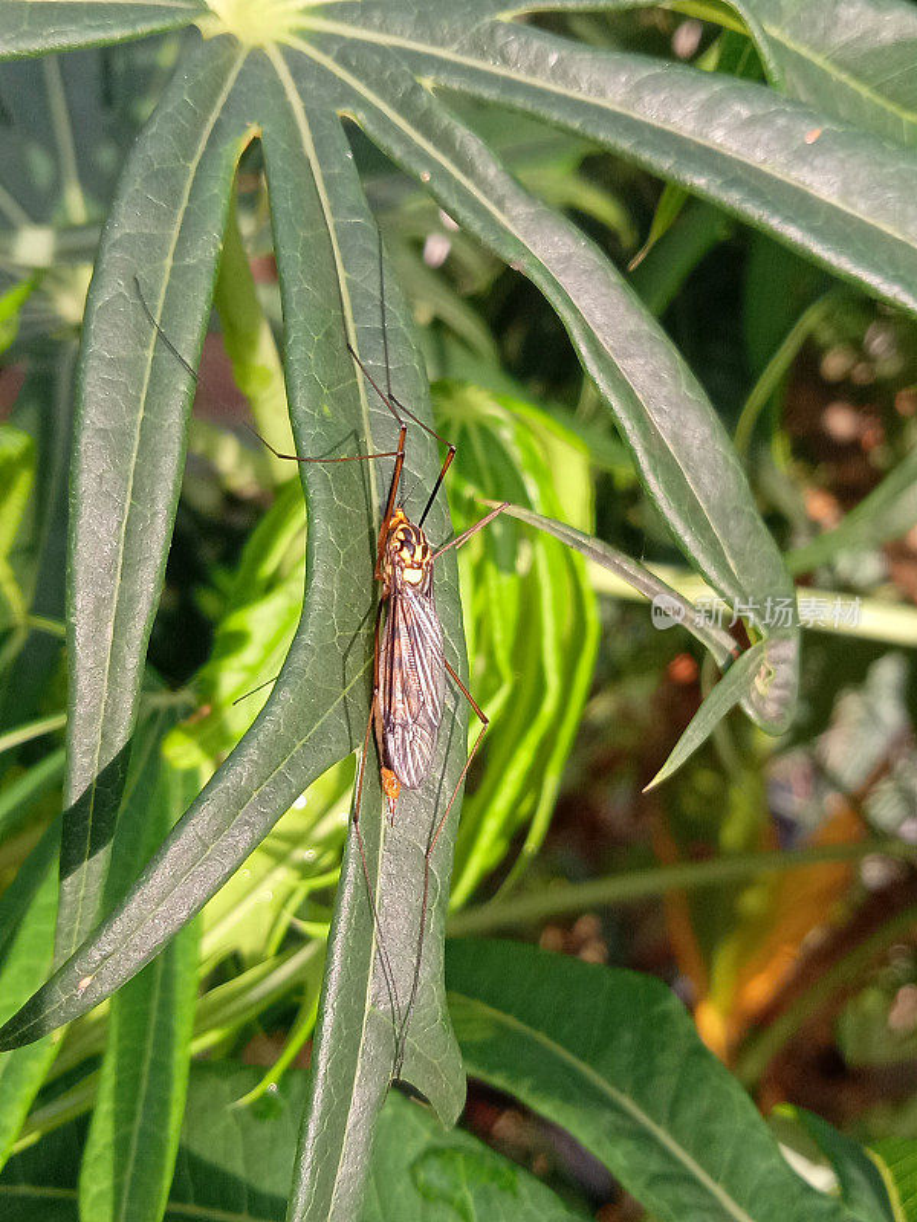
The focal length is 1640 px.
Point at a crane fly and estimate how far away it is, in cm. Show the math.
Location: (398, 659)
Edge pixels: (379, 237), (398, 1074)
Apparent span = sqrt((398 - 379)^2 + (1074 - 237)^2) = 837 px
Actual span: about 7.0 cm
Distance = focal length * actual span / apparent span = 1640 * 7.0 / 837 = 13.7 cm
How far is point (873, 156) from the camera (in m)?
0.13
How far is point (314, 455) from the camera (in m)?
0.12
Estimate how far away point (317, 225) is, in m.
0.14
